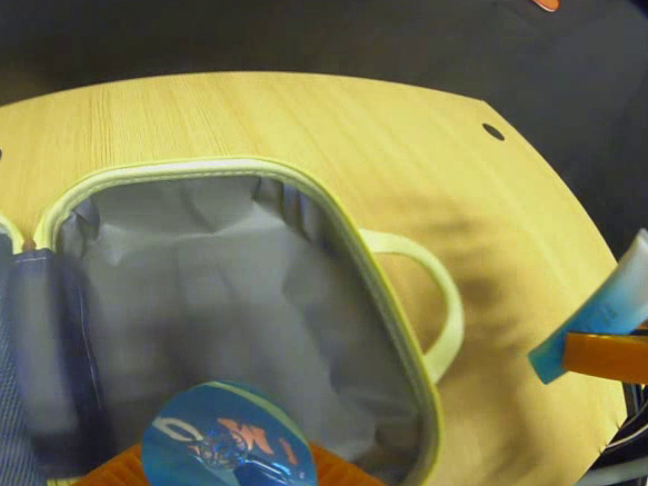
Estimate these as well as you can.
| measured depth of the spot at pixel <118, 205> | 25 centimetres. |
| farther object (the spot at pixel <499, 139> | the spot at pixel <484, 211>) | The spot at pixel <499, 139>. |
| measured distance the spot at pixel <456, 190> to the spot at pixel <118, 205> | 44 centimetres. |
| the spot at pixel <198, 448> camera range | 7 centimetres. |
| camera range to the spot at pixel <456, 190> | 50 centimetres. |
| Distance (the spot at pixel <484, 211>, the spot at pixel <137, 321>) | 48 centimetres. |
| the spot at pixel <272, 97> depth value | 49 centimetres. |
